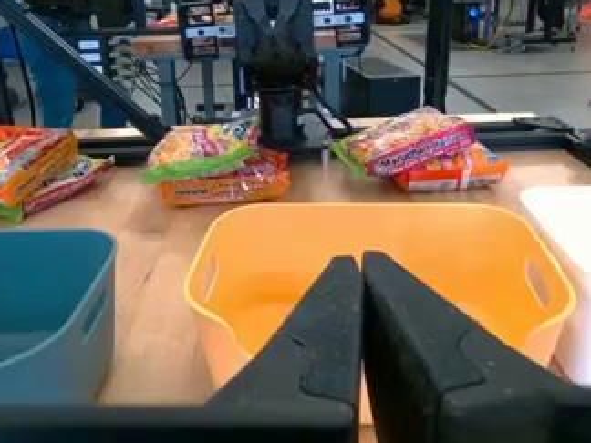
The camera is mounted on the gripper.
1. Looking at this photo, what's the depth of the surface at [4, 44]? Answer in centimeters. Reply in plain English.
From where the picture was taken, the surface at [4, 44] is about 74.0 cm away.
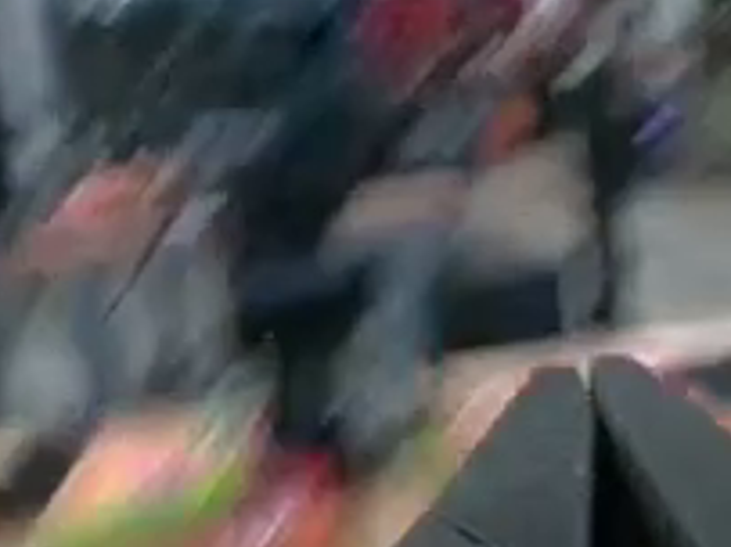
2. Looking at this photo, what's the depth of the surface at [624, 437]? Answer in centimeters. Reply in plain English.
From where the picture was taken, the surface at [624, 437] is about 8.7 cm away.
